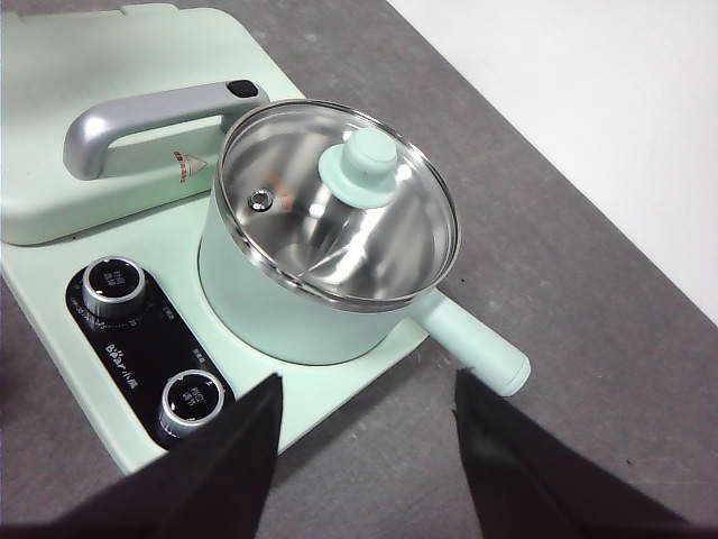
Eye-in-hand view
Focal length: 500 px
| the small steamer seen at x=304, y=309 offset left or right | 1.4 in left |
| gripper advance to level with the small steamer seen at x=304, y=309 | 5.9 in |
